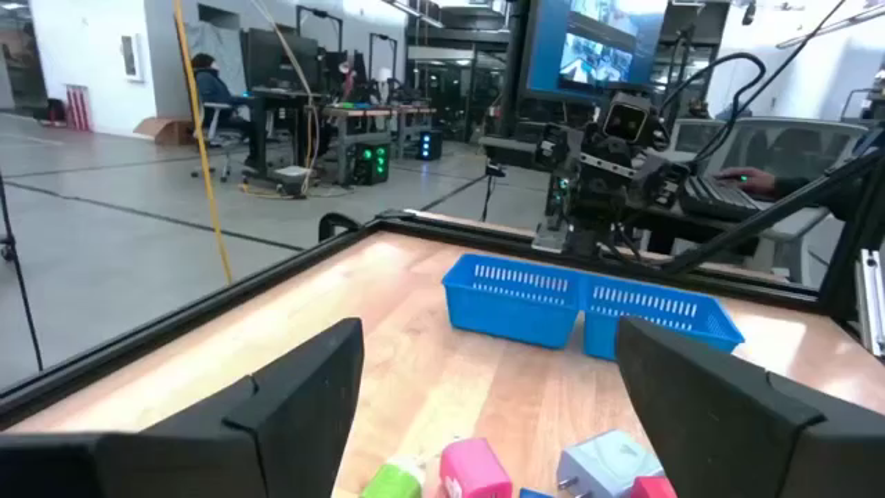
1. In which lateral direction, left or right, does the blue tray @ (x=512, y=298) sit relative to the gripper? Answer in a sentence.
To grasp the blue tray @ (x=512, y=298), the jaws have to slide right.
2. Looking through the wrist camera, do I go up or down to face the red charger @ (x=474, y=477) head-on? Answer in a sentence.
For the jaws to point directly at the red charger @ (x=474, y=477), the camera frame direction is down.
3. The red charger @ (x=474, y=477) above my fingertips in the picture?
No.
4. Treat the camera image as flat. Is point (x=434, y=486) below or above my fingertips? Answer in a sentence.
In the camera image, point (x=434, y=486) is below the fingertips.
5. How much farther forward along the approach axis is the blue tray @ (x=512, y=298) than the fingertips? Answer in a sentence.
Along the gripper's pointing direction, the blue tray @ (x=512, y=298) lies ahead of the fingertips by 32.3 cm.
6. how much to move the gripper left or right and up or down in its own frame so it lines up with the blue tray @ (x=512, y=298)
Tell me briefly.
You'd move 5.7 cm right and 14.6 cm down.
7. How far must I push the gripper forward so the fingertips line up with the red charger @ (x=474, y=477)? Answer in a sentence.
Moving straight along its axis, the tool tip reaches the level of the red charger @ (x=474, y=477) after 10.9 cm.
